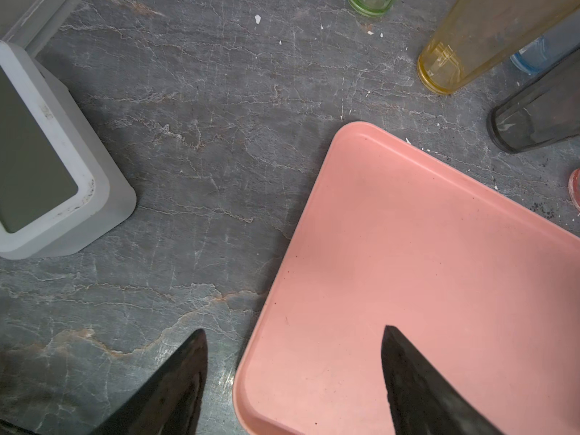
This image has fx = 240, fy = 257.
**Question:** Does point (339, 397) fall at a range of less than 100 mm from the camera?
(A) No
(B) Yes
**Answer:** A

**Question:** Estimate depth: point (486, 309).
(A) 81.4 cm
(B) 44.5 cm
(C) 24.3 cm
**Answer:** C

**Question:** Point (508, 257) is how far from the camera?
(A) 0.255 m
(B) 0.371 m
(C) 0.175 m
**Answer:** A

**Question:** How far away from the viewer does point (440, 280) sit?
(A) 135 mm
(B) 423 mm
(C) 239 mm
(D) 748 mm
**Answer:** C

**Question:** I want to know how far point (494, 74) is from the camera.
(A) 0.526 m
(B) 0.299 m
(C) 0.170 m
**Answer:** B

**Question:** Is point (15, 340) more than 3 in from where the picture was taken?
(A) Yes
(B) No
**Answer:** A

